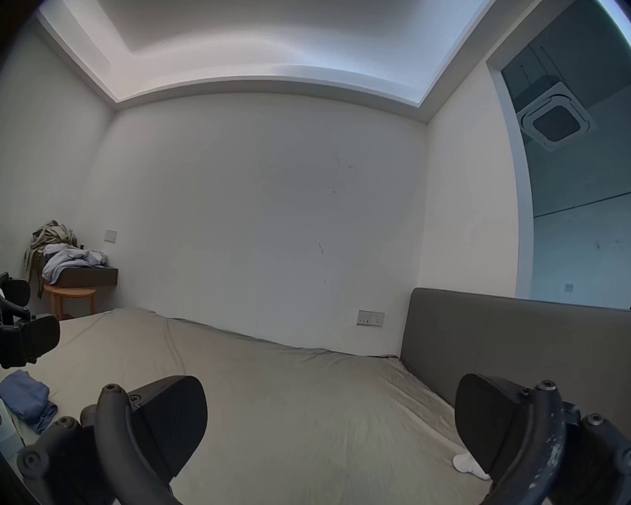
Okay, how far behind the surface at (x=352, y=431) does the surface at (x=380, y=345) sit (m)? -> 0.804 meters
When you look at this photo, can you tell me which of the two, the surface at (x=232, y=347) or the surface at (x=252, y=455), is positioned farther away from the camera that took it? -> the surface at (x=232, y=347)
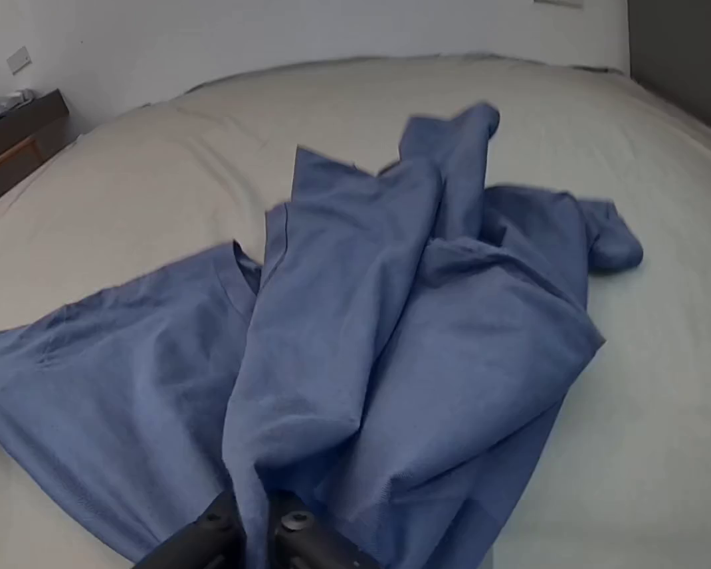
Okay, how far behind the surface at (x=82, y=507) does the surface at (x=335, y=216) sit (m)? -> 0.126 meters
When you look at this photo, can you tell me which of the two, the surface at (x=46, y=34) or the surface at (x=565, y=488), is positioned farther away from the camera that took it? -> the surface at (x=46, y=34)
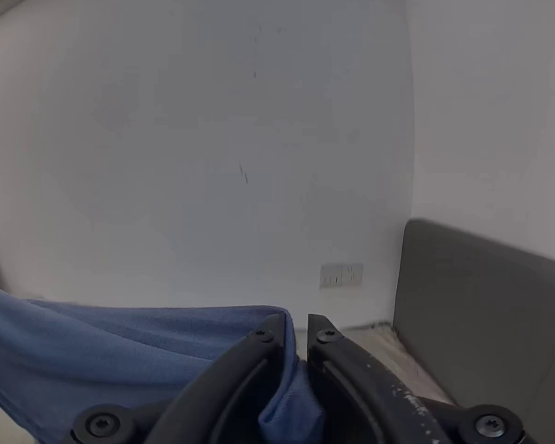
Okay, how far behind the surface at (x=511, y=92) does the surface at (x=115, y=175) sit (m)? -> 0.523 meters
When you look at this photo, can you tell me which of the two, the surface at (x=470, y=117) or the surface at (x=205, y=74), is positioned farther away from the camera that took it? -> the surface at (x=205, y=74)
